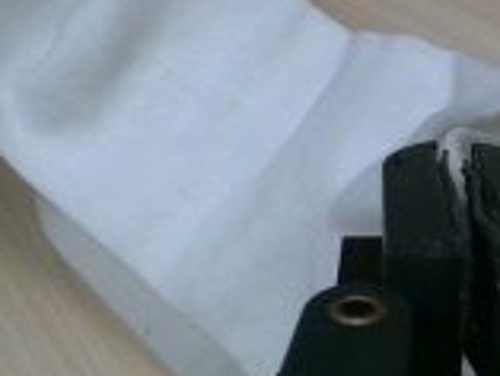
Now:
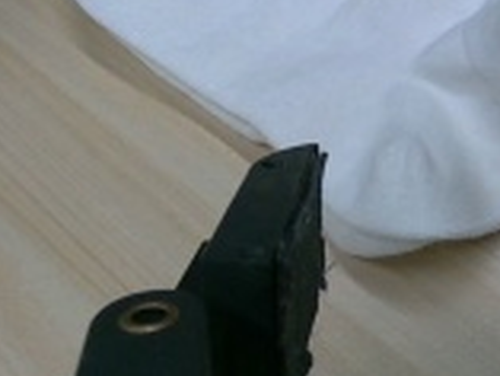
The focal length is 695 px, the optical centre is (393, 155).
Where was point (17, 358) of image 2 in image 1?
out of view
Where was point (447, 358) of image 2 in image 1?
out of view
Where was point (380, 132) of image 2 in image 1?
out of view
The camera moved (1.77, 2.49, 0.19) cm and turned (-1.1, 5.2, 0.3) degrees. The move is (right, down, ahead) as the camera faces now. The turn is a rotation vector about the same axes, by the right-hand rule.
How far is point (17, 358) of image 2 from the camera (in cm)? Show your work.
Match in image 1: out of view, so can't triangulate
Depth by eye ≈ 16.1 cm
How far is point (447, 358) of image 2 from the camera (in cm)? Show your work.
Match in image 1: out of view, so can't triangulate
Depth by eye ≈ 15.2 cm
